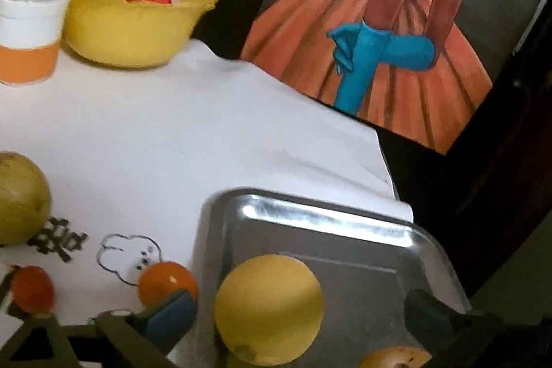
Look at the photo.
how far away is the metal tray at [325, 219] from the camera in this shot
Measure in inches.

Around 11.6 in.

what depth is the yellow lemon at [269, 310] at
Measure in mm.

Around 162 mm.

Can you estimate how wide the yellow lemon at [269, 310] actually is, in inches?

Around 2.2 in.

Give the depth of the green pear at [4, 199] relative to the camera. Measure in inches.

Around 5.5 in.

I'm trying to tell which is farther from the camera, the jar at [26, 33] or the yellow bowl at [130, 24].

The yellow bowl.

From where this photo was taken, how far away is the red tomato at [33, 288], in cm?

Around 13.9 cm.

